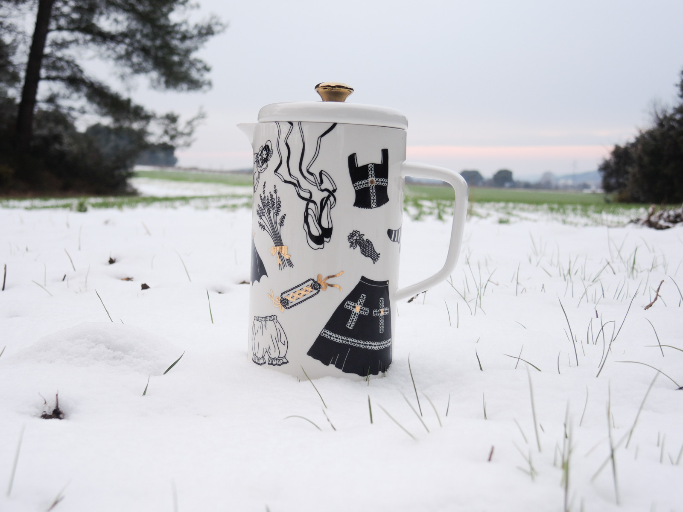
Q: Depth to the white porcelain coffee pot, please.
A: That's 0.393 metres.
Q: How far back from the lens is the coffee pot handle?
A: The depth is 0.431 metres.
Q: So how far away from us is the coffee pot lid in this picture?
A: The coffee pot lid sits about 0.382 metres away.
Q: Say how far the coffee pot handle seen at (454, 230) is from the surface at (364, 114).
A: The distance is about 0.113 metres.
Q: Check whether the distance from the camera to the surface at (284, 132) is below 0.28 metres. True or false?
A: False.
Q: I'm wondering how far the white porcelain coffee pot seen at (333, 234) is from the coffee pot lid seen at (333, 109).
A: Somewhere around 0.084 metres.
